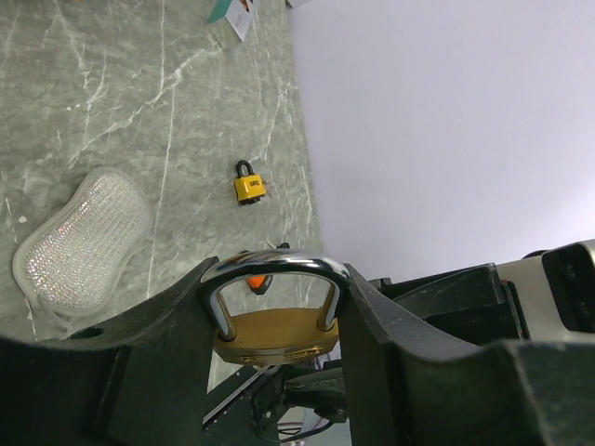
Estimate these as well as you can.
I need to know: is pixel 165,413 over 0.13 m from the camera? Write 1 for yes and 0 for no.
0
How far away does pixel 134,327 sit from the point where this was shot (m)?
About 0.079 m.
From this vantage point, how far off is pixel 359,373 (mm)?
About 88 mm.
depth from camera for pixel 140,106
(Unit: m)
About 0.436 m.
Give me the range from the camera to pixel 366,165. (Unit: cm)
About 80.9 cm.
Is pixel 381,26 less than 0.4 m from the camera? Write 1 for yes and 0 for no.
0
